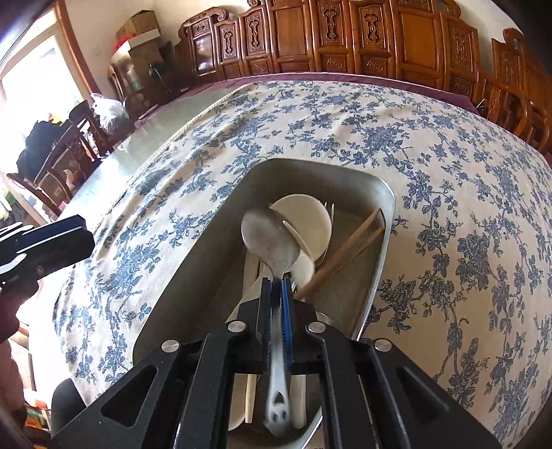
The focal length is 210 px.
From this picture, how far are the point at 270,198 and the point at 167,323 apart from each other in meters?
0.144

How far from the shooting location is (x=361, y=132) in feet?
0.907

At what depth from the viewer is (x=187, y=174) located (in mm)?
300

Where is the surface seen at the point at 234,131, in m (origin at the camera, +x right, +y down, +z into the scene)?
(-0.074, -0.185, 0.351)

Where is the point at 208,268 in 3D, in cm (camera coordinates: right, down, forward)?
(-5.3, 2.8, 16.1)

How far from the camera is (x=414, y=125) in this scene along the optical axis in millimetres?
271

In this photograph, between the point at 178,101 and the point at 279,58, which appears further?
the point at 279,58

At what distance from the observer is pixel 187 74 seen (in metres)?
1.279

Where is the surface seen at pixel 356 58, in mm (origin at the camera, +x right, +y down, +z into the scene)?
(422, -907, 762)

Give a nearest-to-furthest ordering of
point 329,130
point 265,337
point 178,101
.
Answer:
1. point 265,337
2. point 329,130
3. point 178,101

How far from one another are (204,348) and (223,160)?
11.24 inches

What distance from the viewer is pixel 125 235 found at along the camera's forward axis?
0.844 feet

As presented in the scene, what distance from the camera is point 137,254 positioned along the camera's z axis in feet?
0.751

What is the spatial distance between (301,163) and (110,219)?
13.30 inches

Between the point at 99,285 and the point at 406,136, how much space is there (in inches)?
19.56

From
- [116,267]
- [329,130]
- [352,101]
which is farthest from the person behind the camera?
[352,101]

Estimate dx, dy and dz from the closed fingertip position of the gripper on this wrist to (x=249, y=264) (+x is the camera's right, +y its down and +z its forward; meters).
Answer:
(-0.022, -0.010, 0.047)

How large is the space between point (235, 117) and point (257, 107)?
0.058 m

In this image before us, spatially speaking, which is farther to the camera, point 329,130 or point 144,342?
point 329,130

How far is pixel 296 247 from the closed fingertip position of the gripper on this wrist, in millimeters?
33

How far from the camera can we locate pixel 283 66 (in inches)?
38.80

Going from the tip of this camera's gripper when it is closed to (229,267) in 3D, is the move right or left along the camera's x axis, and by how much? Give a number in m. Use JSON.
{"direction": "left", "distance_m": 0.042}

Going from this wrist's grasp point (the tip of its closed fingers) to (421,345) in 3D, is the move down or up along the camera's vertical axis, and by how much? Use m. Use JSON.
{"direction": "down", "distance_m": 0.049}

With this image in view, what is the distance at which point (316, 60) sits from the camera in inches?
34.31

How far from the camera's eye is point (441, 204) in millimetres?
179

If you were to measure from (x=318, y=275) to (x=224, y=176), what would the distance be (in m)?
0.192
